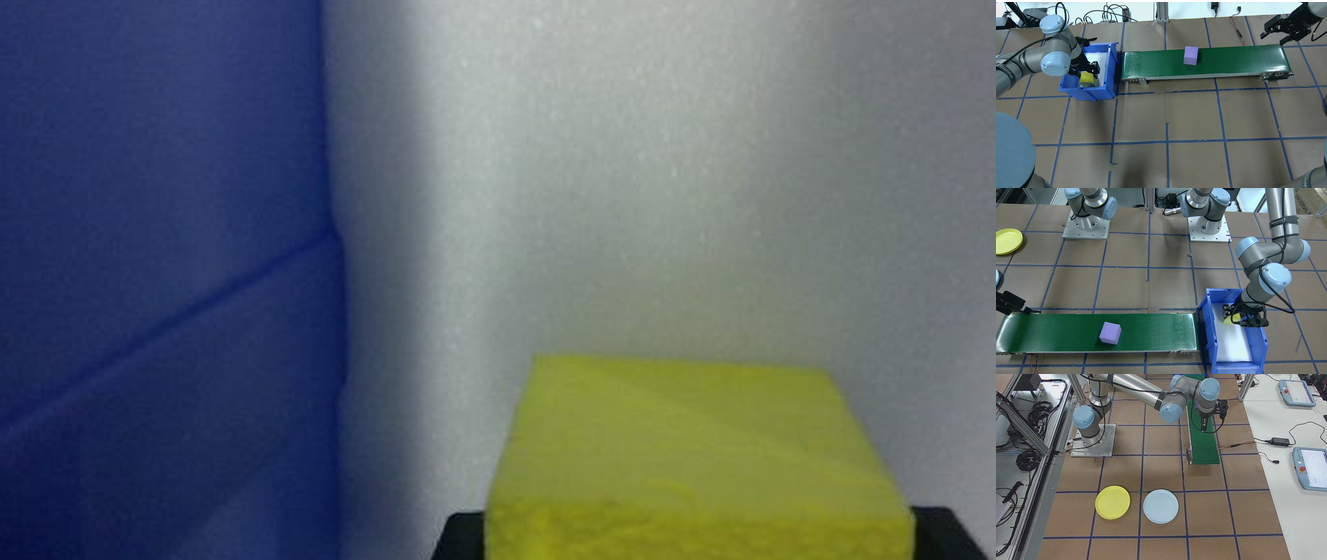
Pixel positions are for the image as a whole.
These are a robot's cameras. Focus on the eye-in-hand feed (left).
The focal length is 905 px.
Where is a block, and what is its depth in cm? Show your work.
Location: (697, 535)
Edges: (484, 524), (914, 524)
Size in pixels = 914 - 484 = 430 px
Real size ≈ 6.1 cm
Depth = focal length * real size / size in pixels = 905 * 6.1 / 430 = 12.8 cm
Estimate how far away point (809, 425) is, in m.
0.160
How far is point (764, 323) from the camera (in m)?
0.186
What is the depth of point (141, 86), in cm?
12.5
